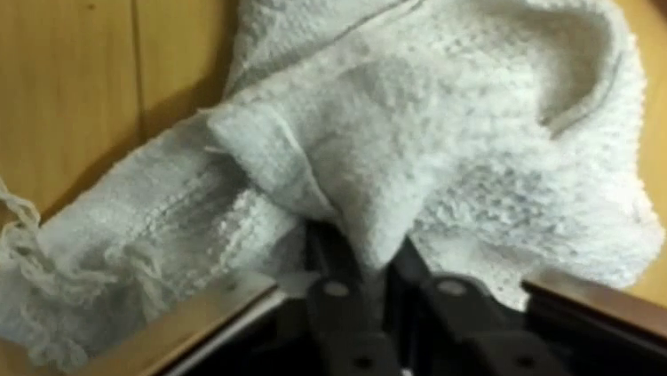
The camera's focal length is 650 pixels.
Input: Between point (637, 4) and the white towel near (479, 116), which is nearer the lens?
[1] point (637, 4) [2] the white towel near (479, 116)
Output: [2]
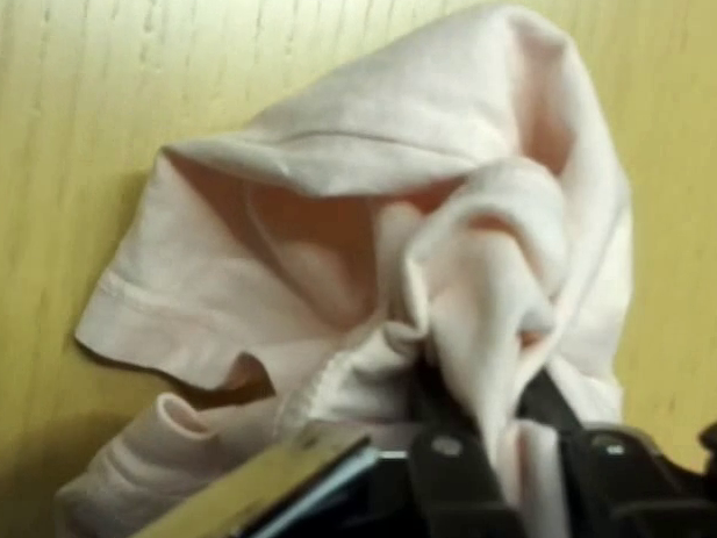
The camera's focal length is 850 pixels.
Input: Between point (525, 203) and point (703, 216), which is nearer the lens?
[1] point (703, 216) [2] point (525, 203)
Output: [2]
